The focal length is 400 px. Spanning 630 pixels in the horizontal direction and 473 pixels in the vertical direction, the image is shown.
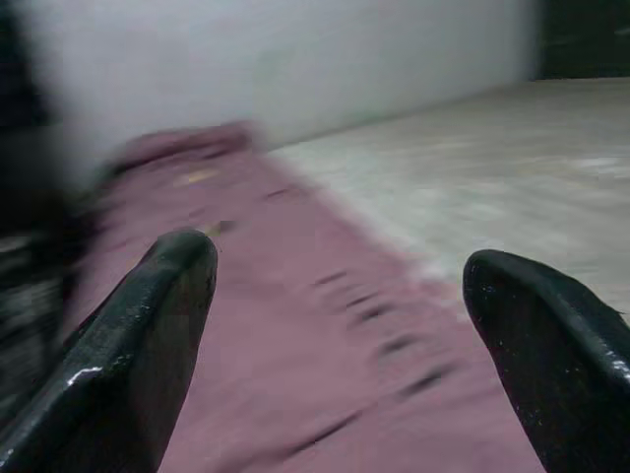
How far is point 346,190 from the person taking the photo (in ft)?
2.772

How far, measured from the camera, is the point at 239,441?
27.7 centimetres

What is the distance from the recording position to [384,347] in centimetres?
34.1

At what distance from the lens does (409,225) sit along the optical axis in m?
0.630

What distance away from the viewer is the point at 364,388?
0.304 metres

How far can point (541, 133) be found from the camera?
0.962 m

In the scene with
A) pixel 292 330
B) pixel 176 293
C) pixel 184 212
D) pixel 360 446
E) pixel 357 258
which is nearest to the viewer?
pixel 176 293

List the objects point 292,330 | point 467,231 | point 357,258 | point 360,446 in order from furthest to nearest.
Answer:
1. point 467,231
2. point 357,258
3. point 292,330
4. point 360,446

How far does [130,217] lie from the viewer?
872mm

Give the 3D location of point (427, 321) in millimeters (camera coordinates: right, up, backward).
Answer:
(99, -78, -353)

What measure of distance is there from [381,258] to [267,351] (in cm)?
18.3

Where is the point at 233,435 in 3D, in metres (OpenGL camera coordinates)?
(-0.058, -0.143, -0.283)

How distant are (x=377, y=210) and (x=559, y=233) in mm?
288

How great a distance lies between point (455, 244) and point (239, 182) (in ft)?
1.857

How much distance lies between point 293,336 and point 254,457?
0.422 feet

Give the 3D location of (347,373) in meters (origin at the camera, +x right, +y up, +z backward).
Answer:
(0.026, -0.113, -0.322)

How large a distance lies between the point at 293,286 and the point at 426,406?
0.224m

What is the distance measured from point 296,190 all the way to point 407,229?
11.26 inches

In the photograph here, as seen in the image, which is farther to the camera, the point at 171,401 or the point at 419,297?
the point at 419,297

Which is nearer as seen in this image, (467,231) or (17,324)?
(467,231)

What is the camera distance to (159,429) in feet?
0.233

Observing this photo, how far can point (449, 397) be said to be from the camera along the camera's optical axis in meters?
0.274

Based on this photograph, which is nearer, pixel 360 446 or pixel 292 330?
pixel 360 446
